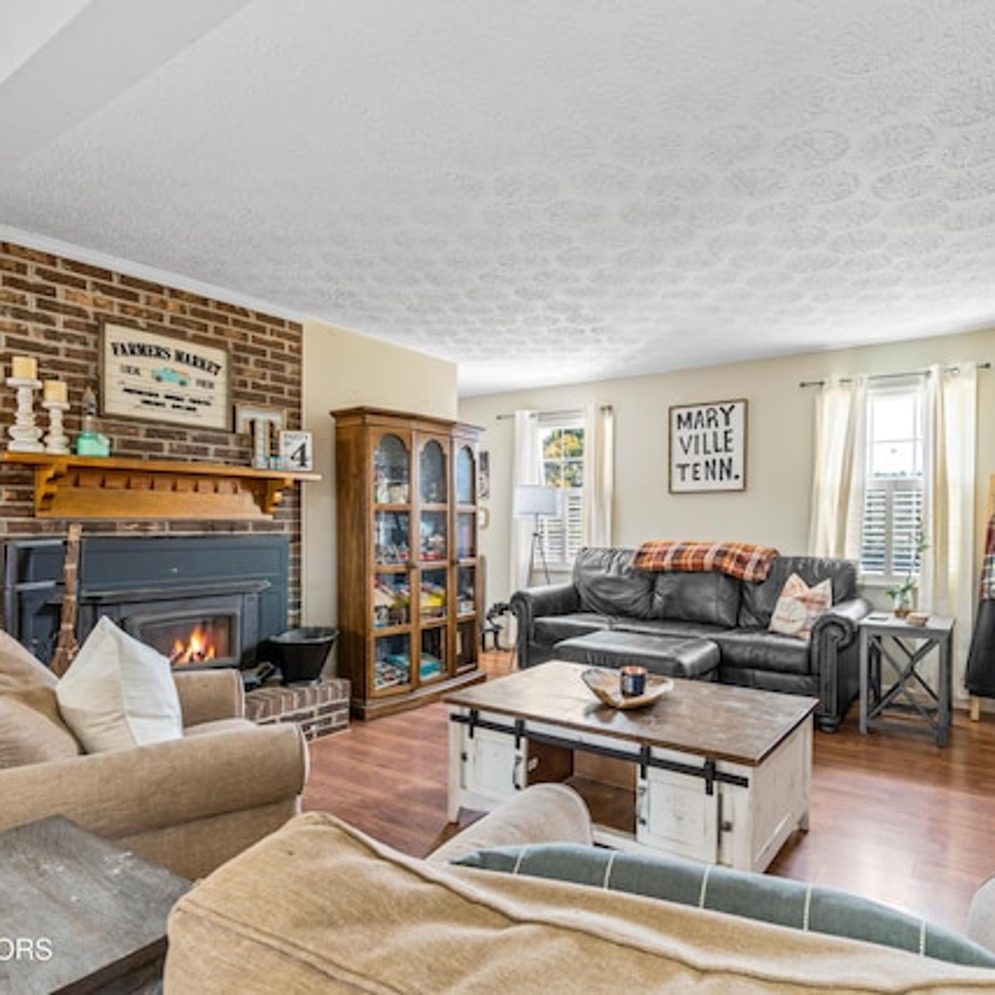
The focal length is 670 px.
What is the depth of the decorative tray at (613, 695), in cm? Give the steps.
Opposite edges: (580, 675), (672, 689)
Actual span ≈ 36.2 cm
Span in pixels = √((672 - 580)² + (689 - 675)²) = 93 px
Distance = focal length × actual span / span in pixels = 670 × 36.2 / 93 = 260.8 cm
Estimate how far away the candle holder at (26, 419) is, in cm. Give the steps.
Opposite edges: (25, 378), (25, 452)
Actual span ≈ 30.7 cm
Span in pixels = 452 - 378 = 74 px
Distance = focal length × actual span / span in pixels = 670 × 30.7 / 74 = 278.0 cm
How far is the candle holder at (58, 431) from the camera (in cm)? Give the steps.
Opposite edges: (56, 401), (56, 454)
Actual span ≈ 22.4 cm
Span in pixels = 454 - 401 = 53 px
Distance = focal length × actual span / span in pixels = 670 × 22.4 / 53 = 283.2 cm
